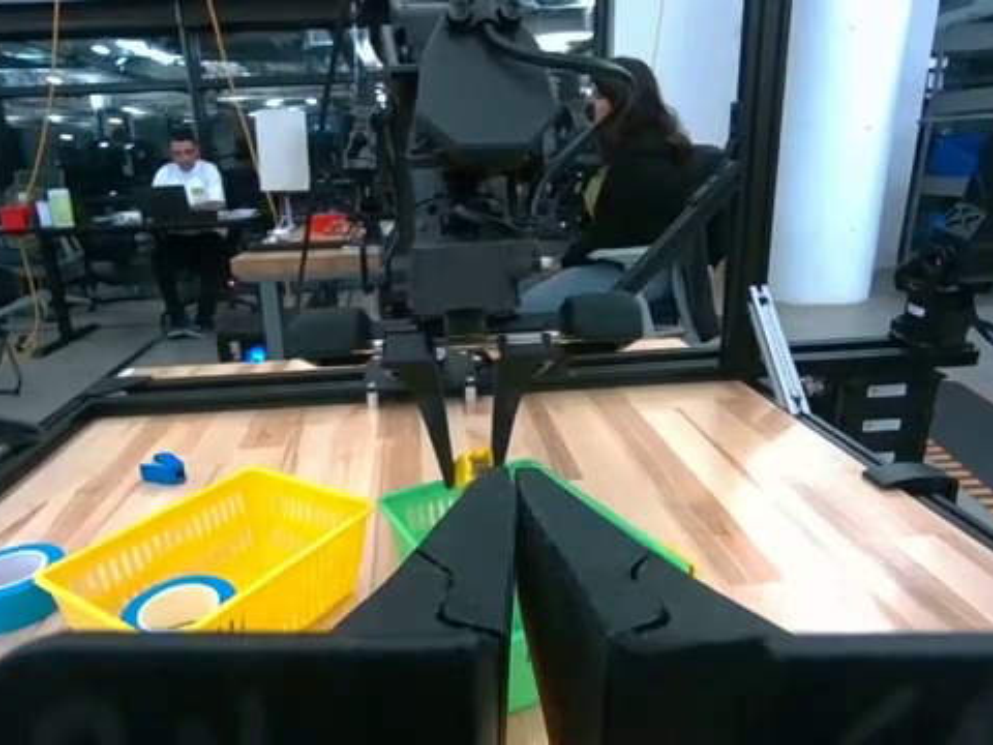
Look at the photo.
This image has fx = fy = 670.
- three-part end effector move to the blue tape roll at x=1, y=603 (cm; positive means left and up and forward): (27.4, -19.8, 22.0)
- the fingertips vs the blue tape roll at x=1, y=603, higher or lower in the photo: higher
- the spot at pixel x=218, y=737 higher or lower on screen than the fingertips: lower
